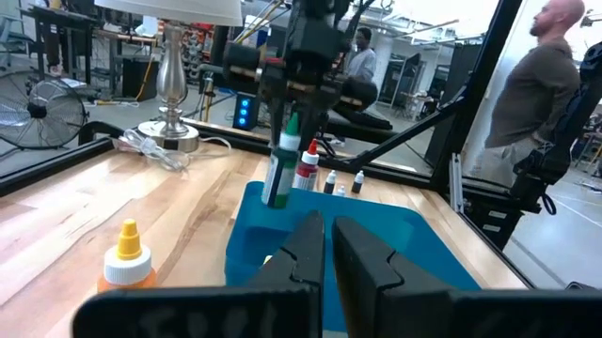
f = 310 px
Less than 30 cm from the camera: is that where point x=361, y=160 is? No.
Less than 200 cm from the camera: is that where point x=24, y=47 is? No.
Less than 100 cm from the camera: is that where point x=200, y=180 is? Yes.
Less than 200 cm from the camera: is that where point x=116, y=35 is? No.
